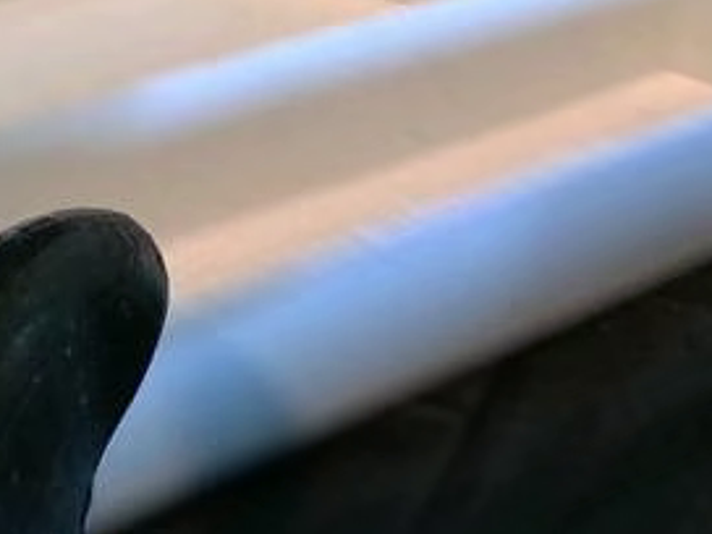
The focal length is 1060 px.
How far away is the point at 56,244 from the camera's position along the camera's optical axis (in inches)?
3.46

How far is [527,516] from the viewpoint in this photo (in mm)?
142

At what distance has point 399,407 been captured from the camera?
15.6cm

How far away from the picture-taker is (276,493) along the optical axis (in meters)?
0.15

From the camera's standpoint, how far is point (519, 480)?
0.479ft

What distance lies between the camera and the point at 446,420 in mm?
154

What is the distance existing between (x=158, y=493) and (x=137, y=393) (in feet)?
0.14

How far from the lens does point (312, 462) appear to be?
0.15 meters

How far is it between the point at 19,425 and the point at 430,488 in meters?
0.08

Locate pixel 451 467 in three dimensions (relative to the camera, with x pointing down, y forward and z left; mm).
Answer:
(27, 149, -13)

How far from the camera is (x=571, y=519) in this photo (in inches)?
5.52

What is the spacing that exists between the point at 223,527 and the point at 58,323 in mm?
70

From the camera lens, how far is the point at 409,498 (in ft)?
0.48

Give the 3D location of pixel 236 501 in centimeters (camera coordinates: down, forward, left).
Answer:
(3.1, 14.6, 1.6)

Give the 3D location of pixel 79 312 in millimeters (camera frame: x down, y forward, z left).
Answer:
(3, 83, 21)
